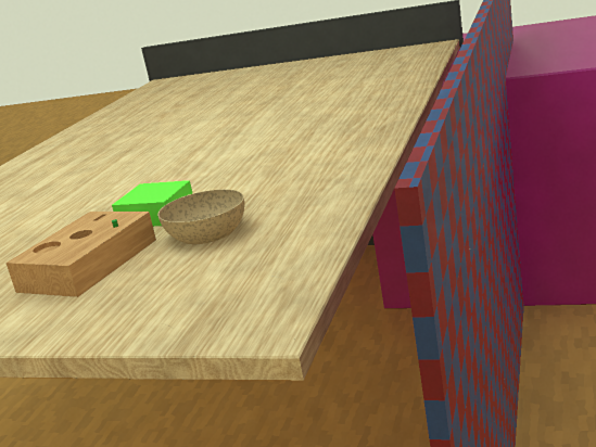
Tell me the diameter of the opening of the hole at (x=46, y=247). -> 1.6 in
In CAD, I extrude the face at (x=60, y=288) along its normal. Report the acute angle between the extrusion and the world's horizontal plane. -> 0°
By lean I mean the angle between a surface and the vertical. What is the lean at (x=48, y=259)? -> 88°
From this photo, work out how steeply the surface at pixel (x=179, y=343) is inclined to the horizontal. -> 0°
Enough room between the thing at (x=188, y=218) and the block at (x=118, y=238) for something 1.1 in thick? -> No
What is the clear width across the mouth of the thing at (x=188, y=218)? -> 4.9 in
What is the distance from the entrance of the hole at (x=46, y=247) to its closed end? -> 0.3 in
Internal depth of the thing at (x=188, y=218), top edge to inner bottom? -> 1.7 in
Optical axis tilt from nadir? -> 69°
